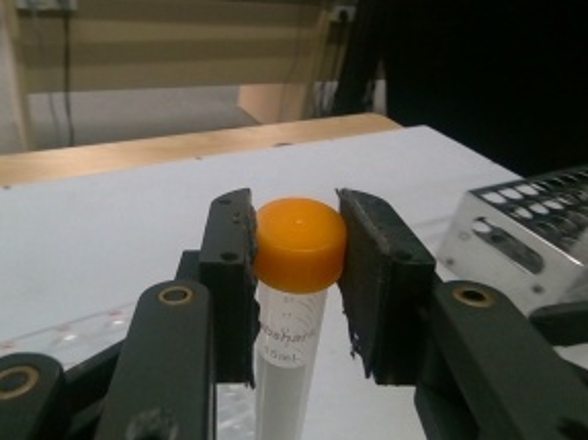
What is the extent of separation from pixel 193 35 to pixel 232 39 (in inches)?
6.15

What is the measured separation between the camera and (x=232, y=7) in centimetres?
158.9

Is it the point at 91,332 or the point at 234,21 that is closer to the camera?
the point at 91,332

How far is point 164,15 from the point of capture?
4.840 feet

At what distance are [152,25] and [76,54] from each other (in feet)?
0.887

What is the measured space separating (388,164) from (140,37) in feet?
4.013

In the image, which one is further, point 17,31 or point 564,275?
point 17,31

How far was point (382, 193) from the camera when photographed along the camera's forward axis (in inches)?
20.27

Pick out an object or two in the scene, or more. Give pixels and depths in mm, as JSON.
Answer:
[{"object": "orange cap", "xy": [302, 244], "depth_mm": 87}, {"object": "metal rack", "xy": [535, 222], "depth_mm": 368}]

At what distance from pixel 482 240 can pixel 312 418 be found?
0.216 meters

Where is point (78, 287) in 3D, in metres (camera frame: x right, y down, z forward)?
(-0.157, 0.049, 0.311)

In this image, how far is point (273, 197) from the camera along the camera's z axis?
18.37 inches

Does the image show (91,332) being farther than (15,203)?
No

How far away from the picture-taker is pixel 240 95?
254.4 centimetres

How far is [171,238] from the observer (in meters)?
0.377

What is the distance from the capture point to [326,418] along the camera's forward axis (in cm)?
27.0

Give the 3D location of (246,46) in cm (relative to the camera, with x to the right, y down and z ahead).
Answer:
(-18.3, -66.8, 169.6)

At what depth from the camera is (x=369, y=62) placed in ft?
5.296
